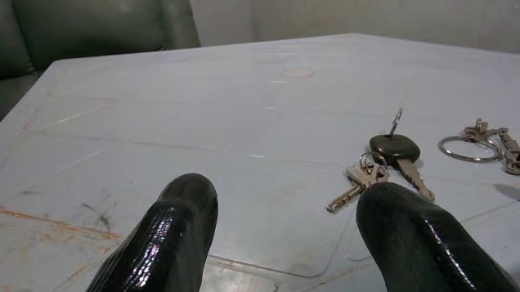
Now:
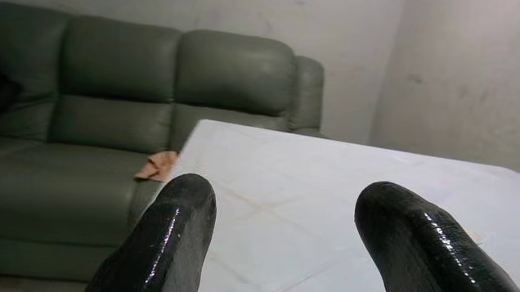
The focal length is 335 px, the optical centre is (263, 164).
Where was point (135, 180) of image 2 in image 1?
hidden
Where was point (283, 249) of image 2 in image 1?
[143, 118]
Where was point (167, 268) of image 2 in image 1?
on the gripper
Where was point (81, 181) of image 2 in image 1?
out of view
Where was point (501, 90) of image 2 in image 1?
out of view
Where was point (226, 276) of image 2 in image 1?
[87, 144]
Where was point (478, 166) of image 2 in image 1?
[333, 37]
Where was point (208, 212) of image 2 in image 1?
on the gripper
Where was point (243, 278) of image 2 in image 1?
[104, 141]
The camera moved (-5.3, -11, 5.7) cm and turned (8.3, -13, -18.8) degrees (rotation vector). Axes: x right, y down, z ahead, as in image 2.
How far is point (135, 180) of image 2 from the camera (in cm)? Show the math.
Match in image 1: hidden, so can't triangulate
Depth by eye ≈ 104.2 cm
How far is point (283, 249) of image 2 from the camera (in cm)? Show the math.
Match in image 1: (143, 118)
Lens distortion: small
With the camera's turn undone = (143, 118) rotated by (-8.3, 13, 18.8) degrees = (236, 145)
Parallax in y = 145 − 249 = -104 px
Pixels from centre = 145 − 164 = -19 px
Depth = (focal length × move down − pixels from centre × move ahead) / parallax = (335 × (-11) − (-19) × 5.7) / (-104) = (-3685 − (-108.3)) / (-104) = -3576.7 / (-104) = 34.4 cm
